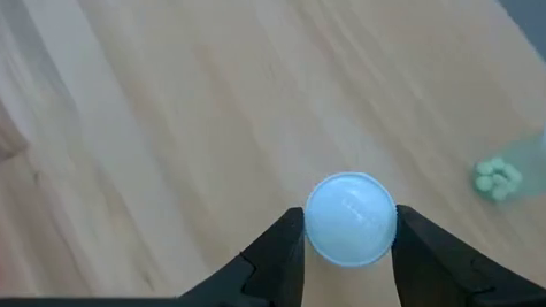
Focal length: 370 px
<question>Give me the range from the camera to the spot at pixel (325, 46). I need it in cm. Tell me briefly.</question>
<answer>From the viewpoint of this photo, the spot at pixel (325, 46) is 18.7cm away.</answer>
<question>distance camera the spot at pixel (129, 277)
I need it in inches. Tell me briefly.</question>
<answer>In this image, the depth of the spot at pixel (129, 277) is roughly 12.0in.</answer>
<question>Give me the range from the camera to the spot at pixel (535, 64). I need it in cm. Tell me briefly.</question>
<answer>The spot at pixel (535, 64) appears at a camera distance of 18.0cm.</answer>
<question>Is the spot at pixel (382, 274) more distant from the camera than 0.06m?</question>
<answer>Yes</answer>
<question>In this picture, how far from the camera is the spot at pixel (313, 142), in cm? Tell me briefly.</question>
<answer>The spot at pixel (313, 142) has a depth from the camera of 17.4cm.</answer>
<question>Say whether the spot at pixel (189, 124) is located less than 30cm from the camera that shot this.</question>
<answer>Yes</answer>
